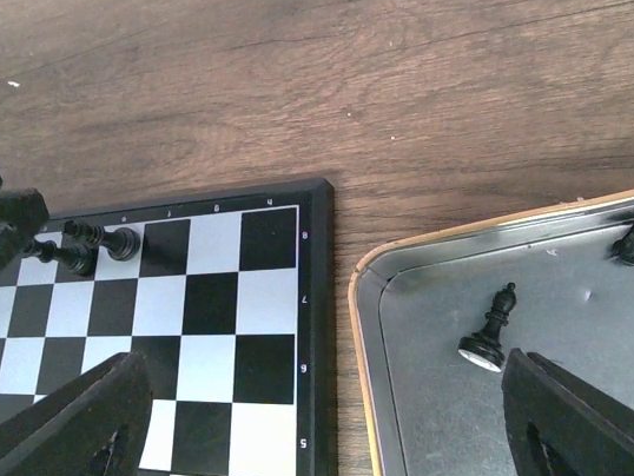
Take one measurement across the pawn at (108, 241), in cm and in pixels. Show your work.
Real span ≈ 3.8 cm
Edges: (72, 237), (139, 246)
Apparent span = √((139 − 72)² + (246 − 237)²) = 68 px
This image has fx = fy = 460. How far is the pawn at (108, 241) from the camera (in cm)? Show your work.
Depth = focal length × real span / apparent span = 460 × 3.8 / 68 = 25.7 cm
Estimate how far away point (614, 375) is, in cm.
18.2
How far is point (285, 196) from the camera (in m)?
0.241
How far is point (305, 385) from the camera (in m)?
0.209
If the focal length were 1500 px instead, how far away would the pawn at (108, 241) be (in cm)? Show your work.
Depth = focal length × real span / apparent span = 1500 × 3.8 / 68 = 83.8 cm
